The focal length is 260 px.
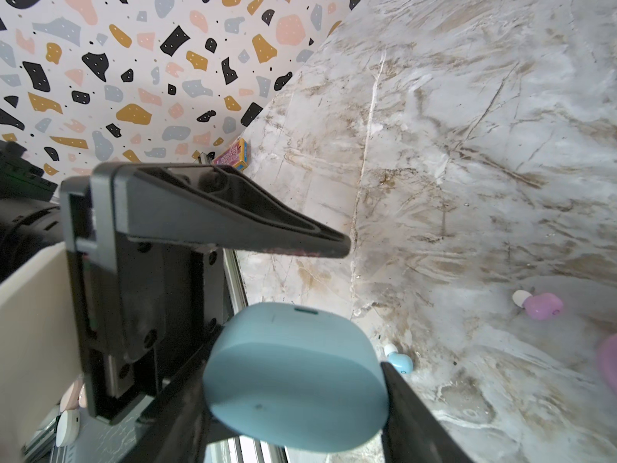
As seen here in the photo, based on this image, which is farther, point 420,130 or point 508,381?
point 420,130

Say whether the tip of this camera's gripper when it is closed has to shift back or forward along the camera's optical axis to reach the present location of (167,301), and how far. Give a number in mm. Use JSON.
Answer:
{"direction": "forward", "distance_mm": 22}

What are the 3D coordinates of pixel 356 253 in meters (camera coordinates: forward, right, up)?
(0.307, 0.054, -0.024)

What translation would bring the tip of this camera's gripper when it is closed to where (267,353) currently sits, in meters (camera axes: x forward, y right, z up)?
(-0.017, -0.006, 0.015)

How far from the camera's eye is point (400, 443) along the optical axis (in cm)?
8.1

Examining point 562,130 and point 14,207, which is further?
point 562,130

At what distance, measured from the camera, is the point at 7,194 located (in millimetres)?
149

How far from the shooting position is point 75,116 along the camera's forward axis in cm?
47.5

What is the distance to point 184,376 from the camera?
4.67 inches

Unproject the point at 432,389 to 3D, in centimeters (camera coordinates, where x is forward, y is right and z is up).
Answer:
(22.5, 10.3, -12.3)

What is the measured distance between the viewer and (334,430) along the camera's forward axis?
3.33 inches

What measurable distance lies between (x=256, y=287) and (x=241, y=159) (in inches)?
9.17

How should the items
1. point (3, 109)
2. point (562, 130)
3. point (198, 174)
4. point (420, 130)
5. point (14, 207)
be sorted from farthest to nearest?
point (3, 109) → point (420, 130) → point (562, 130) → point (14, 207) → point (198, 174)

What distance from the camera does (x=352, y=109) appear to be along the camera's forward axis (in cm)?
39.1

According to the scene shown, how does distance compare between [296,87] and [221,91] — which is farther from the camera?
[221,91]

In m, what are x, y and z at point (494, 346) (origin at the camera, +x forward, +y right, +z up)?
(0.215, 0.146, -0.085)

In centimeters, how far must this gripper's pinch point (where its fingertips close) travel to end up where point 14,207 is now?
17.1

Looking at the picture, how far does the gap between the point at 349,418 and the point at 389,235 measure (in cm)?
22.9

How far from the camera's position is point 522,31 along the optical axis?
0.291 meters

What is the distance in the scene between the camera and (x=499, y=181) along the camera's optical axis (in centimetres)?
25.3

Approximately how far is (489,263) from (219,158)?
0.477m

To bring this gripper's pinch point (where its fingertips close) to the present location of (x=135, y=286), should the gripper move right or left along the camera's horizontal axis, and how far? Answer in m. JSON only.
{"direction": "left", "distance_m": 0.059}

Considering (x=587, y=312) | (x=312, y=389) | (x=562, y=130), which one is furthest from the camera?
(x=562, y=130)

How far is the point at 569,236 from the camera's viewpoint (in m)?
0.214

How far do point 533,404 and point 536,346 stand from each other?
3.7 centimetres

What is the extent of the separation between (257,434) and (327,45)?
557mm

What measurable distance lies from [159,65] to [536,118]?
1.895ft
